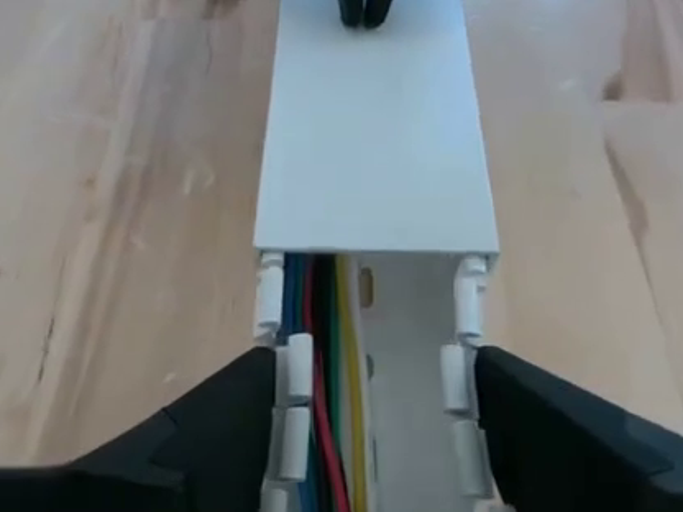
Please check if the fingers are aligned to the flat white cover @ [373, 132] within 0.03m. No.
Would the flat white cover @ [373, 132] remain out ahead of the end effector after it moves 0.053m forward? No.
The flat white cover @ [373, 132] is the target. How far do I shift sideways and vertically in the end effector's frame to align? Right 0.003m, up 0.047m.
